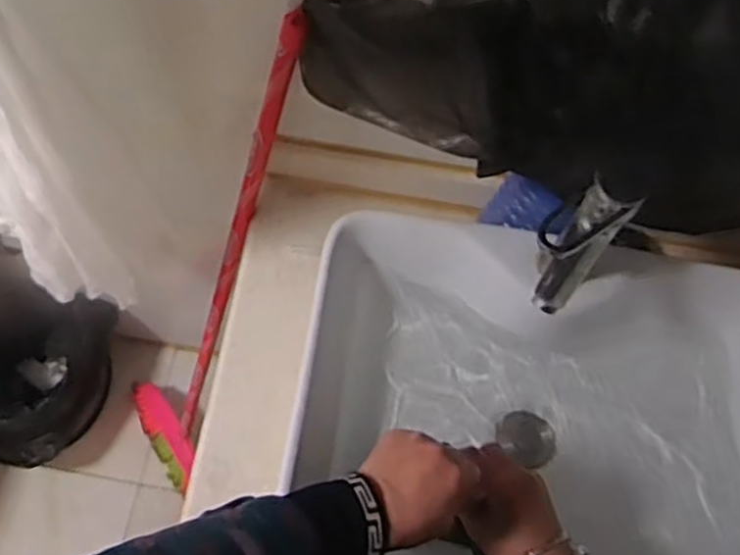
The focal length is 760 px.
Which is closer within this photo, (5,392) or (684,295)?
(684,295)

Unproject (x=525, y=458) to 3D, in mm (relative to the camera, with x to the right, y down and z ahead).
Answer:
(145, 170, 716)

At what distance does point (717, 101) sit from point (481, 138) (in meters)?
0.181

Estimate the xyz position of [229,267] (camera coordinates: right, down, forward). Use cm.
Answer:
(-16.9, -1.2, 90.0)

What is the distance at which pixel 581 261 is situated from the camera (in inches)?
24.23

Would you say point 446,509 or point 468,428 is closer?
point 446,509

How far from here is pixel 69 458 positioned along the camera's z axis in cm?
126.1

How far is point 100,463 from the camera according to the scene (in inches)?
49.61

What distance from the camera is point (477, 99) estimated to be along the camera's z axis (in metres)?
0.629

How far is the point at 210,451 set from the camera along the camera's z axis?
0.724 metres

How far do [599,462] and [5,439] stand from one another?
89.5 centimetres

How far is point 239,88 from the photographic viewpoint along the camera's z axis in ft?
2.857

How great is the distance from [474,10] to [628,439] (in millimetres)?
421

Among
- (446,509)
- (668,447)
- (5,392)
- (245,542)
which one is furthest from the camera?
(5,392)

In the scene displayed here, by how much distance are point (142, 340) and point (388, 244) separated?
0.745 meters

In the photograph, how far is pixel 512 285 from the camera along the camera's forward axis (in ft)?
2.440

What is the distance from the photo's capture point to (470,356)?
75.5cm

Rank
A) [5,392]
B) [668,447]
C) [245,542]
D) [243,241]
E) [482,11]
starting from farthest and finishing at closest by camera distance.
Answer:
[5,392] → [243,241] → [668,447] → [482,11] → [245,542]

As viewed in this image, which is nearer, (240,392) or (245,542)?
(245,542)

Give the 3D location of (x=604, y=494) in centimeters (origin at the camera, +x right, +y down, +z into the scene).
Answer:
(21.8, 20.3, 72.0)

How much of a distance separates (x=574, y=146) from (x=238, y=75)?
1.305ft

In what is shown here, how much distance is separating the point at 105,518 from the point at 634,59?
1.060 metres

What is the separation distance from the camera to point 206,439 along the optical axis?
0.732 metres
